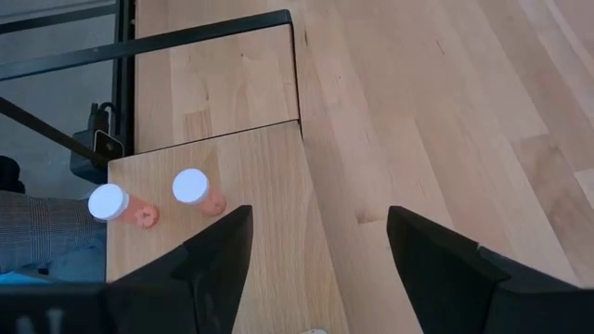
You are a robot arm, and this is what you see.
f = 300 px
Moving straight along its axis, the tool tip reaches the level of the bottle at [195, 193] after 0.104 m.
Measured along the approach axis, the fingertips are short of the white cap at [109, 199] by 0.104 m.
Relative to the jaws, the side-to-side position of the white cap at [109, 199] is 0.151 m to the left.
